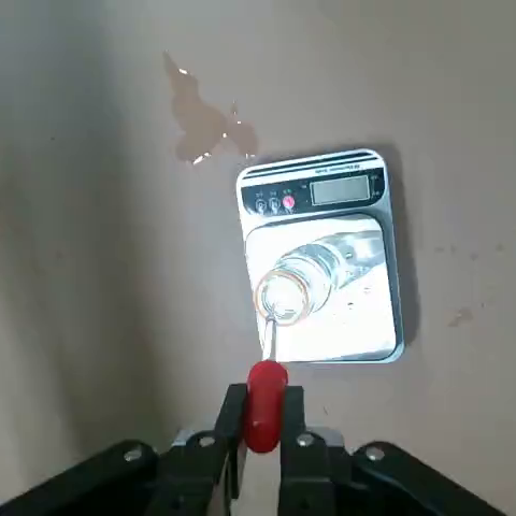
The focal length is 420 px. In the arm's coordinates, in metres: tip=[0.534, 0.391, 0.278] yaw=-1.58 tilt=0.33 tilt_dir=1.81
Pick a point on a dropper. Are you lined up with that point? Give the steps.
Dropper: pixel (264, 414)
Where the gripper would land: (364, 270)
Offset right in the picture ≈ 0.006 m (measured in the arm's xy plane; from this camera angle, the point appears left of the landing spot)
Offset up in the picture ≈ 0.008 m (measured in the arm's xy plane; from this camera angle, the point appears below the landing spot)
Picture right, in the arm's axes = (cos(yaw), sin(yaw)) = (cos(-1.58), sin(-1.58)) = (-0.009, -1.000)
Picture up, in the arm's axes = (-sin(yaw), cos(yaw)) = (1.000, -0.009)
Move = offset right * picture right + offset up * picture up = 0.006 * (-0.009, -1.000) + 0.008 * (1.000, -0.009) = (0.008, -0.006) m
Goal = tip + move = (0.534, 0.391) + (0.008, -0.006) = (0.542, 0.385) m
Length of the move = sqrt(0.008^2 + (-0.006)^2) = 0.010 m
Lined up (within 0.02 m)? 0.010 < 0.02, so yes
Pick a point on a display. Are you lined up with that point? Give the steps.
Display: pixel (340, 191)
Where the gripper would land: (364, 270)
Offset right in the picture ≈ -0.027 m
Offset up in the picture ≈ 0.070 m
Picture right, in the arm's axes = (cos(yaw), sin(yaw)) = (cos(-1.58), sin(-1.58)) = (-0.009, -1.000)
Picture up, in the arm's axes = (-sin(yaw), cos(yaw)) = (1.000, -0.009)
Move = offset right * picture right + offset up * picture up = -0.027 * (-0.009, -1.000) + 0.070 * (1.000, -0.009) = (0.070, 0.026) m
Goal = tip + move = (0.534, 0.391) + (0.070, 0.026) = (0.604, 0.417) m
Length of the move = sqrt(0.070^2 + 0.026^2) = 0.075 m
Lined up (within 0.02 m)? 0.075 >= 0.02, so no
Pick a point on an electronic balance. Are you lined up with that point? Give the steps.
Electronic balance: pixel (359, 333)
Where the gripper would land: (364, 270)
Offset right in the picture ≈ -0.003 m
Offset up in the picture ≈ -0.063 m
Picture right, in the arm's axes = (cos(yaw), sin(yaw)) = (cos(-1.58), sin(-1.58)) = (-0.009, -1.000)
Picture up, in the arm's axes = (-sin(yaw), cos(yaw)) = (1.000, -0.009)
Move = offset right * picture right + offset up * picture up = -0.003 * (-0.009, -1.000) + (-0.063) * (1.000, -0.009) = (-0.063, 0.004) m
Goal = tip + move = (0.534, 0.391) + (-0.063, 0.004) = (0.471, 0.395) m
Length of the move = sqrt((-0.063)^2 + 0.004^2) = 0.063 m
Lined up (within 0.02 m)? 0.063 >= 0.02, so no
